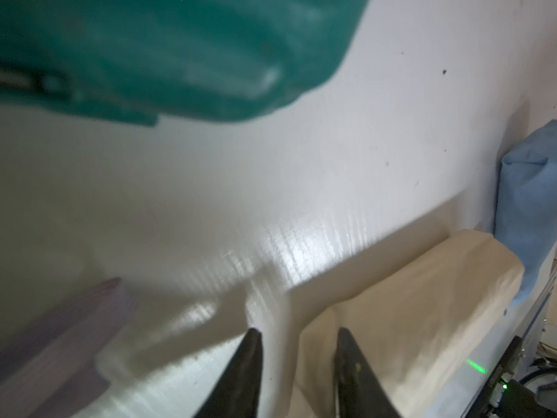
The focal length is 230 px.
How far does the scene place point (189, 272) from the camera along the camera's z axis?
8.3cm

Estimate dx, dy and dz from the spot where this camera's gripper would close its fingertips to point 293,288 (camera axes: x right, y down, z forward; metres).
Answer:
(-0.002, -0.016, 0.011)

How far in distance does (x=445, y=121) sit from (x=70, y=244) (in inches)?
6.95

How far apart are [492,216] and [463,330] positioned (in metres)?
0.154

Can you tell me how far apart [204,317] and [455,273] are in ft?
0.443

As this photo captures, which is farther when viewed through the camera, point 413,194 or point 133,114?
point 413,194

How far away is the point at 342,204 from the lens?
0.106 m

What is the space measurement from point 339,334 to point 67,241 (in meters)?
0.088

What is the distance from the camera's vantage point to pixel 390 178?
11.7cm

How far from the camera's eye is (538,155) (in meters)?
0.157

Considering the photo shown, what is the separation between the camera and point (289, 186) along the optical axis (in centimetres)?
9.1

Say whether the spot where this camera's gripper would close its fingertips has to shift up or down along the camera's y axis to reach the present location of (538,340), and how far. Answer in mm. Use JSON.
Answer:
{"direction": "down", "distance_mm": 267}

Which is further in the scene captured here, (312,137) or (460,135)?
(460,135)

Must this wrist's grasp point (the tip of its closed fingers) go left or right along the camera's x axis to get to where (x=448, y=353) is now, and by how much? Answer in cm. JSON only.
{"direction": "right", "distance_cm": 7.3}

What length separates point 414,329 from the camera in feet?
0.343

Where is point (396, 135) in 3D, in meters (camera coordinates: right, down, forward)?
(0.060, -0.035, 0.112)

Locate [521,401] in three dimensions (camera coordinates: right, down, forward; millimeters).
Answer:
(388, 288, 334)

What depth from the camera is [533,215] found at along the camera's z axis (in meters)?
0.173

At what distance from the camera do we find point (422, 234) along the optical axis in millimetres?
147

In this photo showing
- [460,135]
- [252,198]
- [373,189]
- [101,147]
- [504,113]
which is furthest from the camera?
[504,113]

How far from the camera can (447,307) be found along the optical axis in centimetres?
11.3

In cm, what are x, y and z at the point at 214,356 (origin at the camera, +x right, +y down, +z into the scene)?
(-2.5, 5.5, 9.6)

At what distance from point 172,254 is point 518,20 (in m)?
0.248

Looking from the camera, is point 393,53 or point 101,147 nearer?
point 101,147

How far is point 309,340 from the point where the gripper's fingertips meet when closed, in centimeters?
1.1

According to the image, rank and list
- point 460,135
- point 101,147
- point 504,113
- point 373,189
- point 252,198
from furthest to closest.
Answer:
point 504,113
point 460,135
point 373,189
point 252,198
point 101,147
